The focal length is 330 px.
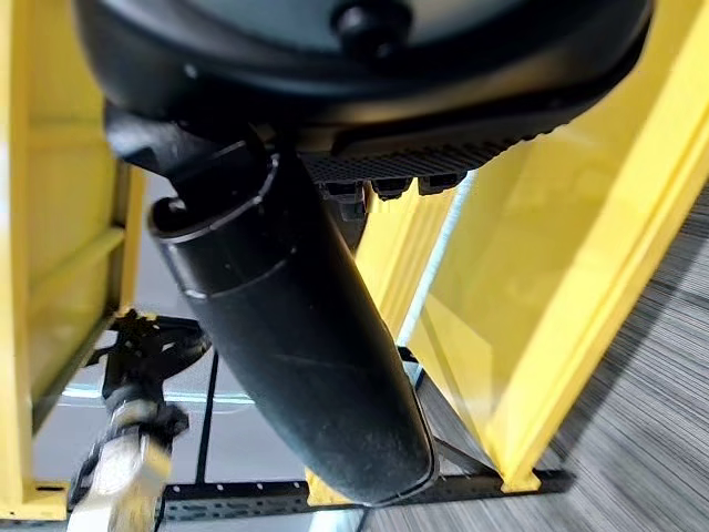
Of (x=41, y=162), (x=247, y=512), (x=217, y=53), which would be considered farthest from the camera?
(x=247, y=512)

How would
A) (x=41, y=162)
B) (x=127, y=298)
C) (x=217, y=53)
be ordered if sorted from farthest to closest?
(x=127, y=298), (x=41, y=162), (x=217, y=53)

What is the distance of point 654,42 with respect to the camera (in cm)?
46.4

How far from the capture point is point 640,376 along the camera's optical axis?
582 millimetres

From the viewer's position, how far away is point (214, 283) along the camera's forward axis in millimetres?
61

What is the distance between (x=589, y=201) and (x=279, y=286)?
593 millimetres

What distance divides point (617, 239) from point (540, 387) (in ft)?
0.819

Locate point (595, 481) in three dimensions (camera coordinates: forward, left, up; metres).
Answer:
(0.613, -0.452, -0.383)

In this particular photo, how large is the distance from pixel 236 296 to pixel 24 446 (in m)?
0.494

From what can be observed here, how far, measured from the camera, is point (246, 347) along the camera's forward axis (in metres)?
0.068

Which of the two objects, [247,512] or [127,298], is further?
[127,298]

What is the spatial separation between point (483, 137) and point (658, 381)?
0.722 m

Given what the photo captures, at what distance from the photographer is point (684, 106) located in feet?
1.360

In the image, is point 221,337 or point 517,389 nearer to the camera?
point 221,337

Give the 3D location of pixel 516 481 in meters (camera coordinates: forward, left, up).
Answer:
(0.570, -0.282, -0.354)

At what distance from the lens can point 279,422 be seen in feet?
0.260

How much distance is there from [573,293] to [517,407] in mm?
214

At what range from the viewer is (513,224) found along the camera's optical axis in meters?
0.634

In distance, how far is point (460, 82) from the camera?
0.175 ft

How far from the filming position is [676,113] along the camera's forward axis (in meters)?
0.421

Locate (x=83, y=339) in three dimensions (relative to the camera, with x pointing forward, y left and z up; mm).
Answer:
(531, 431, -102)

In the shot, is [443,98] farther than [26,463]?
No

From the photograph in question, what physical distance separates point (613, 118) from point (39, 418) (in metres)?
0.867
